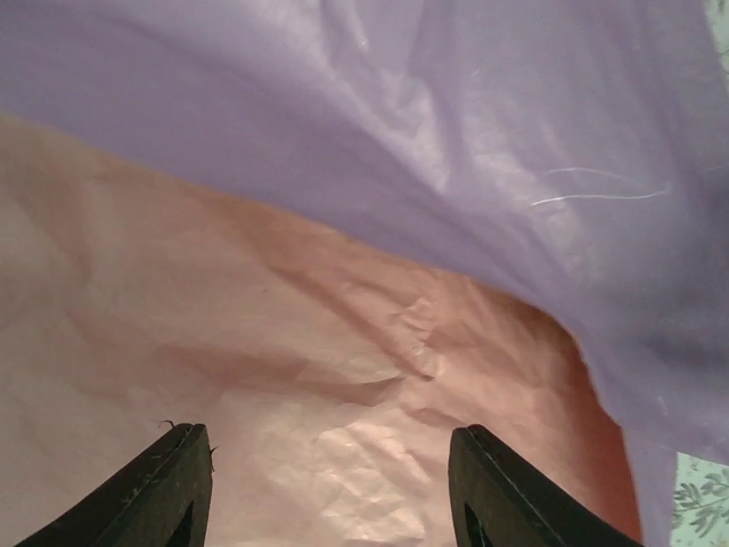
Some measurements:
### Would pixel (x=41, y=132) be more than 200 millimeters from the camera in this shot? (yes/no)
no

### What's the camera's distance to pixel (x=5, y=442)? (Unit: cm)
Maybe 13.4 centimeters.

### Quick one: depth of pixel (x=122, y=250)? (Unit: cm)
15.0 centimeters.

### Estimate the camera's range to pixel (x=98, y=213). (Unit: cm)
14.6 centimeters or so.

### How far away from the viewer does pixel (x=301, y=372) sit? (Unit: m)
Around 0.181 meters.

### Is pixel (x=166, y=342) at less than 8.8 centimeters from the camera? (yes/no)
no

